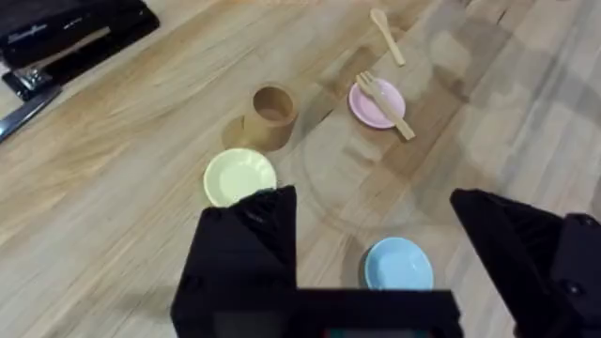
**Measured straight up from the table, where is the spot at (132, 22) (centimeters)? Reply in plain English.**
The spot at (132, 22) is 2.2 cm above the table.

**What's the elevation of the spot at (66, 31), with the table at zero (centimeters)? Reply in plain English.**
Measured up from the table, the spot at (66, 31) is at 5.3 cm.

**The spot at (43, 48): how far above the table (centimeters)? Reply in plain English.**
The spot at (43, 48) is 5.1 cm above the table.

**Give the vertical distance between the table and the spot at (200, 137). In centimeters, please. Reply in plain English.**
Measured up from the table, the spot at (200, 137) is at 0.0 cm.

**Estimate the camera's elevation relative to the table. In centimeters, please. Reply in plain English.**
The camera is 36.9 cm above the table.

